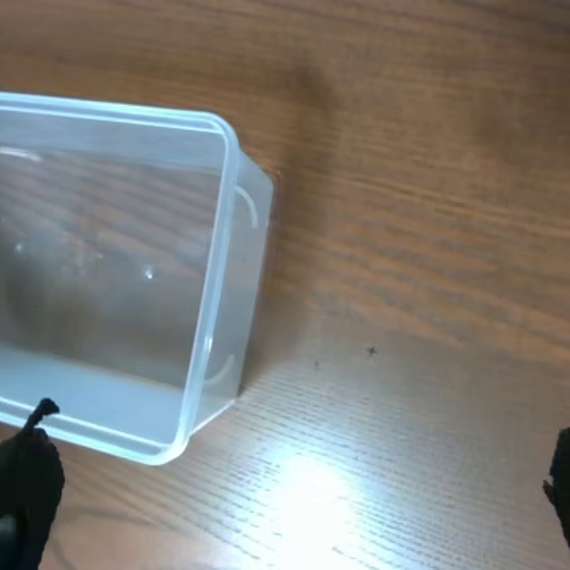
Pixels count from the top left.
### How far forward, along the gripper's axis, is the container near (32,228) from the tips of the jaws? Give it in centimetres.
32

### How far must the arm move sideways so the gripper is aligned with the container near (32,228)? Give it in centimetres.
left 22

